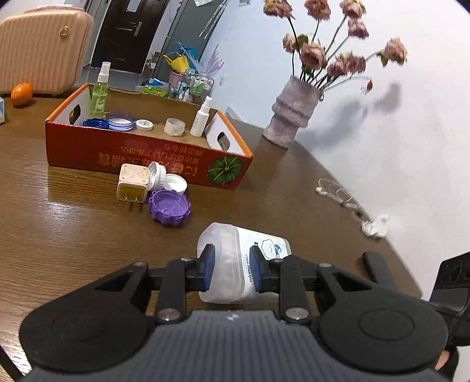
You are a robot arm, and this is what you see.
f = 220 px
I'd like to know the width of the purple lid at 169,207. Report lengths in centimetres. 5.2
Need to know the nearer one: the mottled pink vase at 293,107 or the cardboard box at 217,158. cardboard box
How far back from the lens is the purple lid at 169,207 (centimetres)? 26.7
